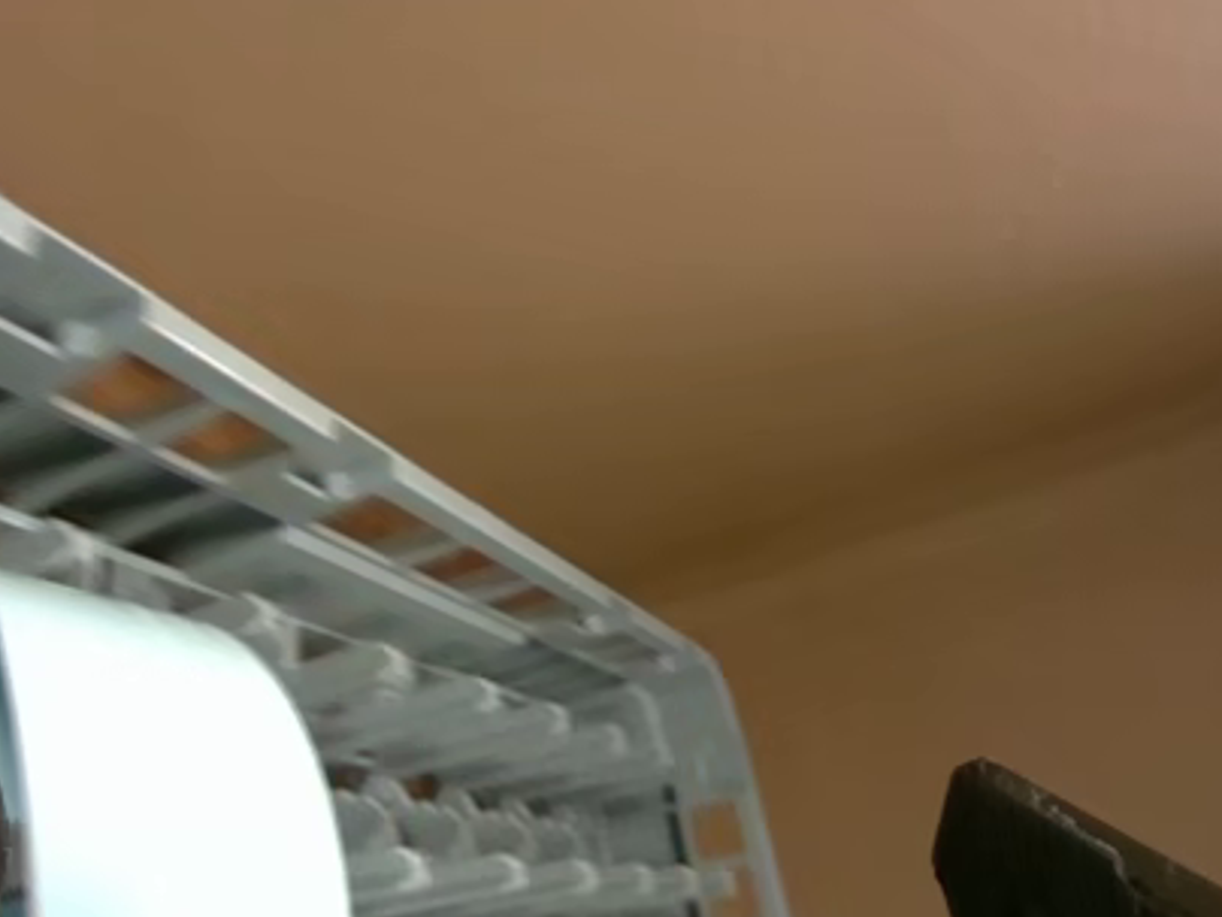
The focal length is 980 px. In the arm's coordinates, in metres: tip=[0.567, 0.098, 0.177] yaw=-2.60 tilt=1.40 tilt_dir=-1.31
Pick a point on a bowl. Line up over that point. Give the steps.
Bowl: at (131, 794)
Where the gripper would land: (81, 912)
Gap right in the picture ≈ 0.002 m
Gap up in the picture ≈ 0.015 m
Picture right, in the arm's axes = (cos(yaw), sin(yaw)) = (cos(-2.60), sin(-2.60)) = (-0.857, -0.516)
Picture up, in the arm's axes = (-sin(yaw), cos(yaw)) = (0.516, -0.857)
Move = gap right * picture right + gap up * picture up = 0.002 * (-0.857, -0.516) + 0.015 * (0.516, -0.857) = (0.006, -0.014) m
New position = tip + move = (0.567, 0.098) + (0.006, -0.014) = (0.573, 0.084) m
Length of the move = sqrt(0.006^2 + (-0.014)^2) = 0.015 m
Lined up before moving (within 0.02 m)? 0.015 < 0.02, so yes
